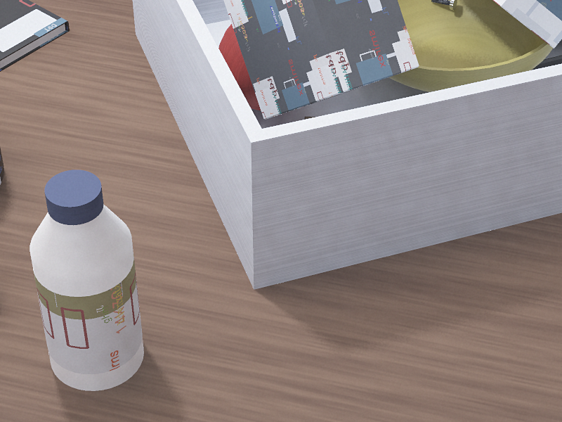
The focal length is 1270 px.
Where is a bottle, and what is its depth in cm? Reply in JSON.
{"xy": [86, 285], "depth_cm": 68.5}
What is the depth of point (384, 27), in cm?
81.0
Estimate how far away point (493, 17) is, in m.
0.984
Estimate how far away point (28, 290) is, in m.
0.803
